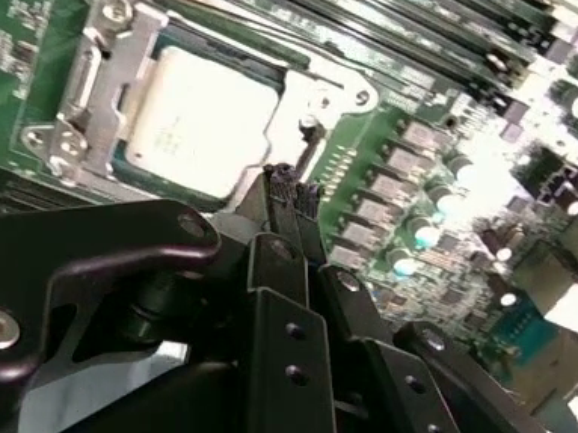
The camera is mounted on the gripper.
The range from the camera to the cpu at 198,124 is 19.0 cm.
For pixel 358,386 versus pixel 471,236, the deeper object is pixel 471,236.
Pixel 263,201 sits 15.1 cm from the camera.
